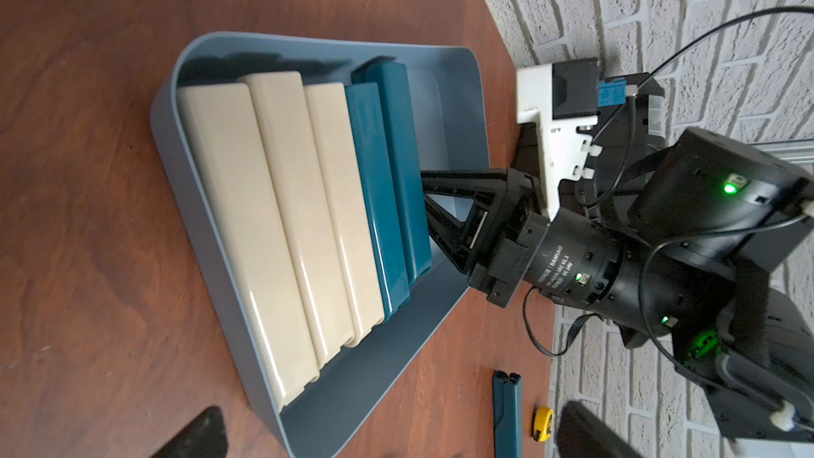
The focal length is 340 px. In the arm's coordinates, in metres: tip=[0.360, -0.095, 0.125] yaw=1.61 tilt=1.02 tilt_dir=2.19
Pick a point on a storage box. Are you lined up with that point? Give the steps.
Storage box: pixel (317, 424)
Going straight down, the gripper lands at: (239, 351)
Offset right in the image ≈ 0.049 m
Offset up in the image ≈ -0.052 m
Image right, in the arm's axes = (cos(yaw), sin(yaw)) = (cos(1.61), sin(1.61)) = (-0.039, 0.999)
Image up, in the arm's axes = (-sin(yaw), cos(yaw)) = (-0.999, -0.039)
Move = offset right × image right + offset up × image up = 0.049 × (-0.039, 0.999) + (-0.052) × (-0.999, -0.039) = (0.050, 0.051) m
Goal = tip + move = (0.360, -0.095) + (0.050, 0.051) = (0.410, -0.044) m
Length of the move = √(0.050² + 0.051²) = 0.071 m
Lined up (within 0.02 m)? 0.071 ≥ 0.02, so no
